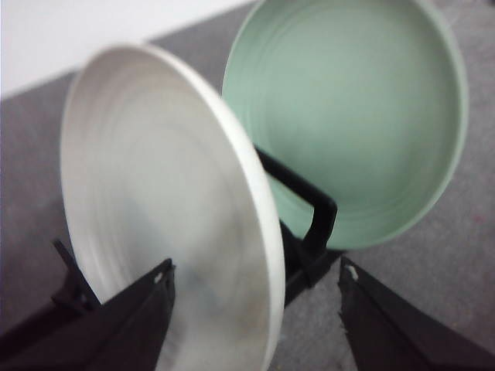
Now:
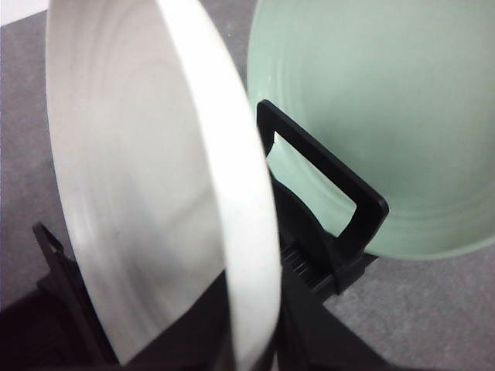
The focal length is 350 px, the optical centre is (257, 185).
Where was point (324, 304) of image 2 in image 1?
[299, 297]
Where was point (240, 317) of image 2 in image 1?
moved
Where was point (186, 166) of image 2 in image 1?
[180, 176]
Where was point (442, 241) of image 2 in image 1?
[381, 229]
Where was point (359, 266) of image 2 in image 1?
[324, 260]
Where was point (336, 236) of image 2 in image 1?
[303, 238]
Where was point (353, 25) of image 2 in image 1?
[300, 76]
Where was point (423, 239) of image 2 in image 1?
[368, 230]
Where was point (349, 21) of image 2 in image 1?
[296, 73]
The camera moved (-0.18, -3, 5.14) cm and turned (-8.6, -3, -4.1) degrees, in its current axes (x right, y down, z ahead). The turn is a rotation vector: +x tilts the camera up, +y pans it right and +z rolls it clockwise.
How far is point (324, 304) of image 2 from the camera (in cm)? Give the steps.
In image 1: (299, 297)
Lens distortion: small
With the camera's turn undone = (299, 297) rotated by (8.6, 3, 4.1) degrees = (310, 245)
Shift in y = 245 - 304 = -59 px
Pixels from centre = 245 - 185 = 60 px
Depth = (focal length * move down - pixels from centre * move ahead) / shift = (350 * (-3) - 60 * 5.14) / (-59) = (-1050 - 308.4) / (-59) = -1358.4 / (-59) = 23.0 cm
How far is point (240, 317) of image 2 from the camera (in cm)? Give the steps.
In image 1: it moved, so can't triangulate
Estimated depth: about 7.7 cm
